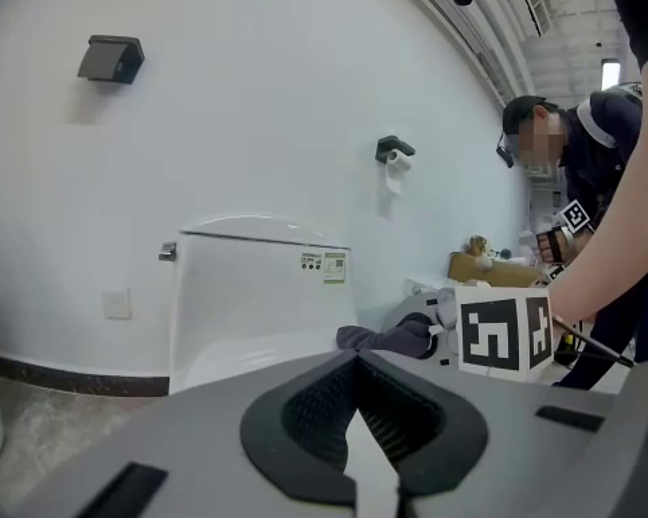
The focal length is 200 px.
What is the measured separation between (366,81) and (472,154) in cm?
108.5

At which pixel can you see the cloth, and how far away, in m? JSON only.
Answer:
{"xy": [383, 339], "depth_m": 0.214}

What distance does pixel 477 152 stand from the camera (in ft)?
4.139

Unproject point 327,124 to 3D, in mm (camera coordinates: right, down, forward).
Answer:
(-1, -522, 706)

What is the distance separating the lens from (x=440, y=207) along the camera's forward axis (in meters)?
1.084

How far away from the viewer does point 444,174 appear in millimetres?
1071

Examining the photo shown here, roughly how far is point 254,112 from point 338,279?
612mm

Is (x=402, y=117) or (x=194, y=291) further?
(x=402, y=117)

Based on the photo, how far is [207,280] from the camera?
1.089ft

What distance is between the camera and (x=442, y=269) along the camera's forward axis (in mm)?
1189

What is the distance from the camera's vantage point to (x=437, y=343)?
0.614ft

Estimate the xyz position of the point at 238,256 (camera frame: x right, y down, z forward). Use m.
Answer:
(-0.154, -0.004, 0.362)

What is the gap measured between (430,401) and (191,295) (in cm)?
36.6

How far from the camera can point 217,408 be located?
59mm

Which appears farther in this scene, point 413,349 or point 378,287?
point 378,287

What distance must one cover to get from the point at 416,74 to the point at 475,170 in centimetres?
87.1

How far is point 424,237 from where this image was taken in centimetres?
105.1

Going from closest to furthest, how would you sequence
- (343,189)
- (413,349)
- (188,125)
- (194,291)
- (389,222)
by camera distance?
(413,349), (194,291), (188,125), (343,189), (389,222)
